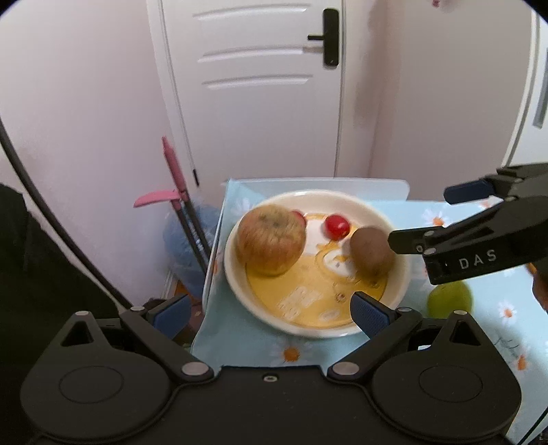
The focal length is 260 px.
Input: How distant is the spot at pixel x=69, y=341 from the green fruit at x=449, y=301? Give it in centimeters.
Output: 28.4 cm.
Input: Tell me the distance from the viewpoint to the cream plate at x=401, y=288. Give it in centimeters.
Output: 22.6 cm.
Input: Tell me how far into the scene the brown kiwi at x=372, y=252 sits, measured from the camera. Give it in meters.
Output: 0.255 m.
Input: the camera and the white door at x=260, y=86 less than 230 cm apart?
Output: Yes.
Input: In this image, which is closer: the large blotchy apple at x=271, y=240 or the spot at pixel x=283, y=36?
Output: The large blotchy apple at x=271, y=240.
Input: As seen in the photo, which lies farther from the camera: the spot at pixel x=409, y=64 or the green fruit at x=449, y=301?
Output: The spot at pixel x=409, y=64.
